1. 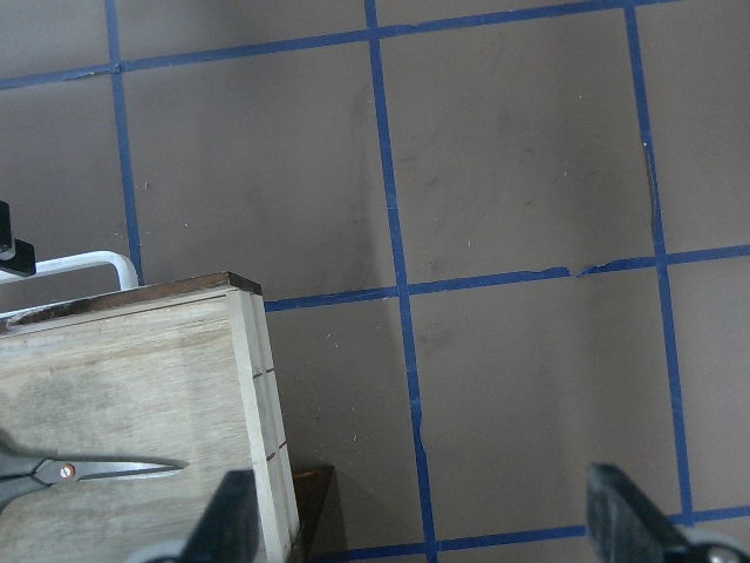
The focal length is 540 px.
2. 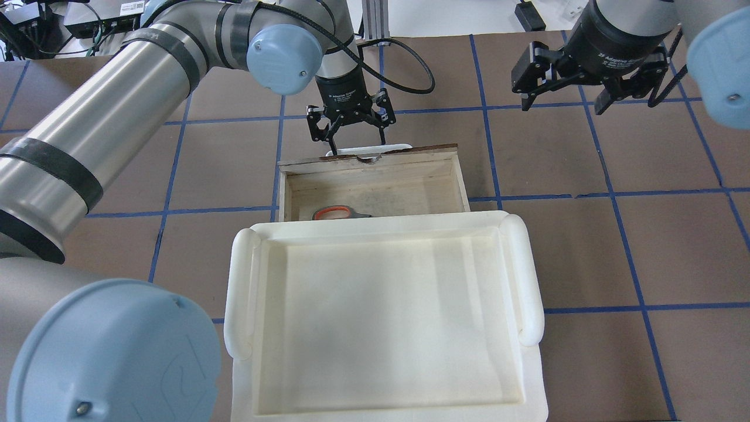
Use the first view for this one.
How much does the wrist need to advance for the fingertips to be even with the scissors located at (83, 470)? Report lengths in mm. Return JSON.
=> {"estimate_mm": 193}
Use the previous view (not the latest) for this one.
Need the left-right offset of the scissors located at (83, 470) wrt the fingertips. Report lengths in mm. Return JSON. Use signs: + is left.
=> {"left_mm": 210}
